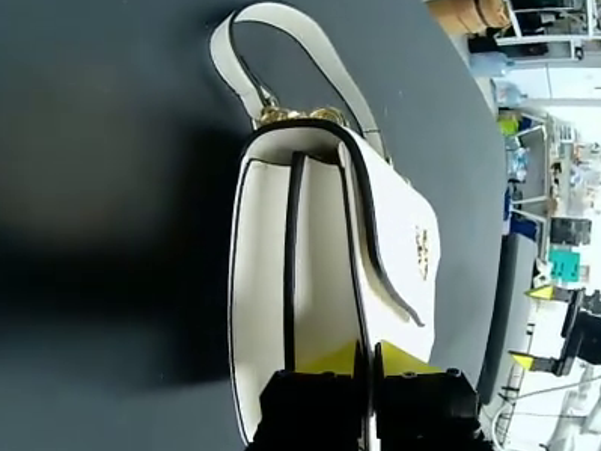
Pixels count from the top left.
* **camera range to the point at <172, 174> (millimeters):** 148
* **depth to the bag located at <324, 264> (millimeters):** 119
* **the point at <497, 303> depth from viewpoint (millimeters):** 967
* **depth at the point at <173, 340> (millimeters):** 151
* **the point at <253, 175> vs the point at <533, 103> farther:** point at <533, 103>
